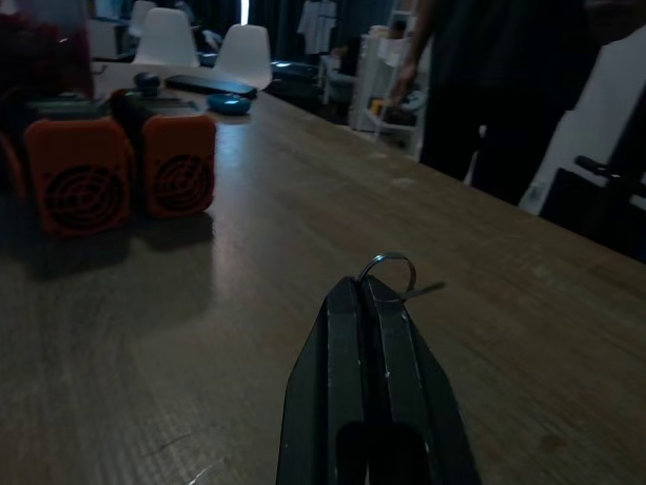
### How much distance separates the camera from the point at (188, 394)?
The depth is 0.199 meters.

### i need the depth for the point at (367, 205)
Maybe 0.444 meters.

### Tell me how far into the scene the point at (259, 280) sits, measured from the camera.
Approximately 0.289 meters.

